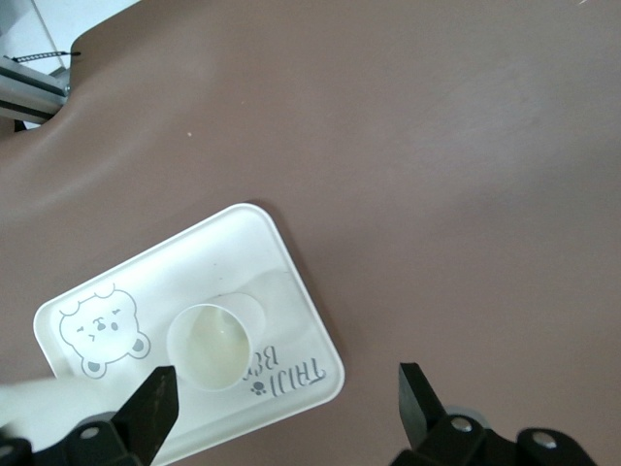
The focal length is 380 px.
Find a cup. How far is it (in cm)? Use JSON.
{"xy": [214, 335], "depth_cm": 38.3}
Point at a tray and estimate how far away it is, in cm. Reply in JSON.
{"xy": [234, 251], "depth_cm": 39.0}
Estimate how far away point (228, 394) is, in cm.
40.4
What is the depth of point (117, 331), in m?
0.418
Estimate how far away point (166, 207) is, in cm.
39.8
